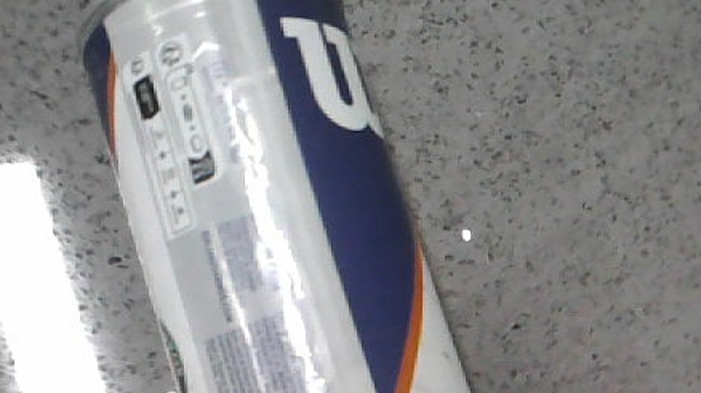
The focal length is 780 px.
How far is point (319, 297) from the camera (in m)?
0.167
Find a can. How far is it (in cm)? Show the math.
Pixel: (311, 353)
Edge pixels: (158, 318), (416, 237)
Span in the image = √((416 − 158)² + (318 − 237)²) = 270 px
True span ≈ 6.2 cm
Depth = focal length × true span ÷ span in the image = 780 × 6.2 ÷ 270 = 17.9 cm
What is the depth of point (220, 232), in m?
0.167
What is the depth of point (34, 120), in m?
0.232
